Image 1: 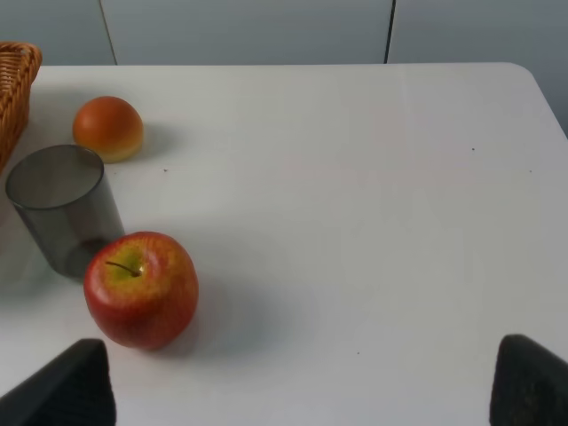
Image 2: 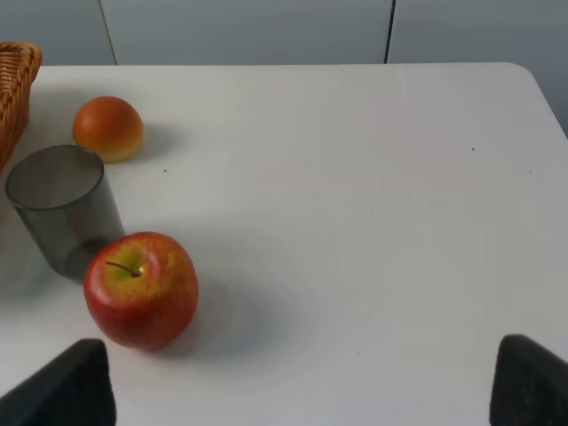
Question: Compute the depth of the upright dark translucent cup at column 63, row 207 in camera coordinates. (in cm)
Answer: 37.2 centimetres.

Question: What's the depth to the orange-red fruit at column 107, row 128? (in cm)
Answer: 51.6 centimetres.

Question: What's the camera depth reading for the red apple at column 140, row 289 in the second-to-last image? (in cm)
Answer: 35.9 centimetres.

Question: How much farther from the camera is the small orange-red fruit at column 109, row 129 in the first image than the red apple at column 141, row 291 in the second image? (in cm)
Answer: 15.8 centimetres.

